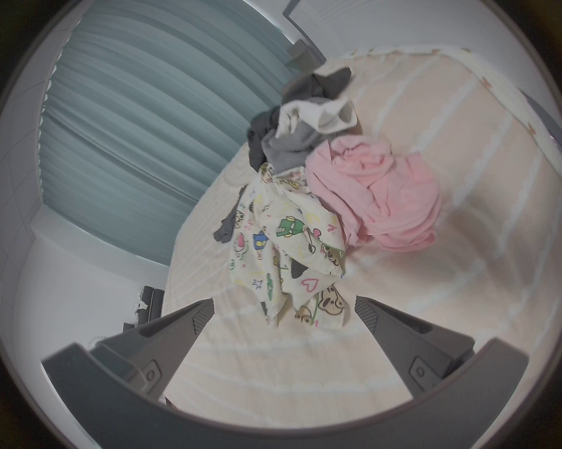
Point (x=233, y=106) is how far from the camera (m)? Tell me briefly.
The depth is 0.997 metres.
Depth estimate for point (x=323, y=264), please. [m] Tell me briefly.
Point (x=323, y=264) sits about 0.195 metres away.
Is the distance from the camera to point (x=347, y=118) greater than the distance to point (x=340, y=242)?
Yes.
What's the spatial distance between point (x=323, y=264) and point (x=340, y=242) (m)? Tell me briefly.
Around 0.041 metres.
Is it point (x=370, y=263) or point (x=409, y=207) that's closer to the camera? Tell me briefly.
Point (x=409, y=207) is the nearer one.
Would you say point (x=358, y=224) sits under 0.38 metres away from the camera?
Yes.
